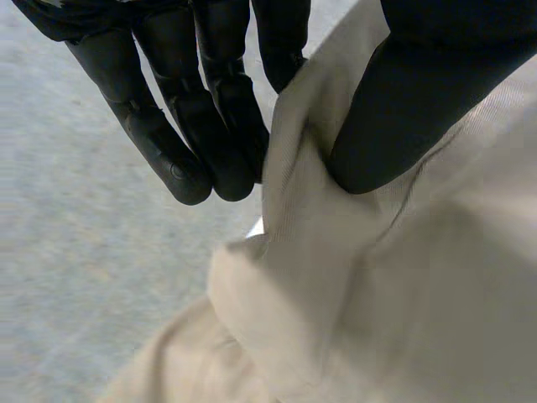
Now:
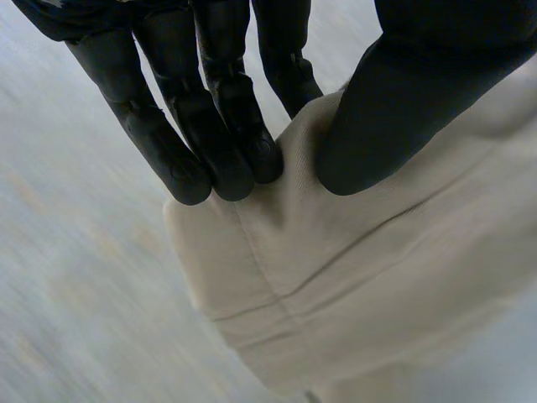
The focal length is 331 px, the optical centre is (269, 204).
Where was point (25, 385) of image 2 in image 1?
out of view
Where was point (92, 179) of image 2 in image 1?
out of view
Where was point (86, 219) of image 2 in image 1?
out of view
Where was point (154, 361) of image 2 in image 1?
[18, 264]
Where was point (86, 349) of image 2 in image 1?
out of view
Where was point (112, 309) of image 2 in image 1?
out of view
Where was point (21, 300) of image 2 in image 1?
out of view
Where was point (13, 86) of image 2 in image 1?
out of view
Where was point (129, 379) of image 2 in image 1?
out of view
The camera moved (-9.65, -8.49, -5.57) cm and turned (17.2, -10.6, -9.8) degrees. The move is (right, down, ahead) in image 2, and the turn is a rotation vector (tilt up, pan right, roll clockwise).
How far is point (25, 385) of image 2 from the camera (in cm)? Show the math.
Same point in image 1: out of view, so can't triangulate
Estimated depth ≈ 49.3 cm
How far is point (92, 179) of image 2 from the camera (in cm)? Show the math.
Same point in image 1: out of view, so can't triangulate
Estimated depth ≈ 55.0 cm
